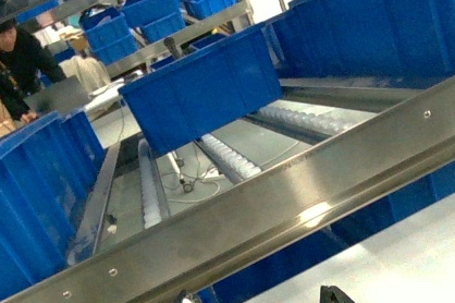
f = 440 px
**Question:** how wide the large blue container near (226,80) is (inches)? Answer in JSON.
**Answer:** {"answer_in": 6.6}

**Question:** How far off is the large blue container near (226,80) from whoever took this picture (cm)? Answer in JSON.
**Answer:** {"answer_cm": 96.7}

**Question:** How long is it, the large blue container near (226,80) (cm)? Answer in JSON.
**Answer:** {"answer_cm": 32.4}

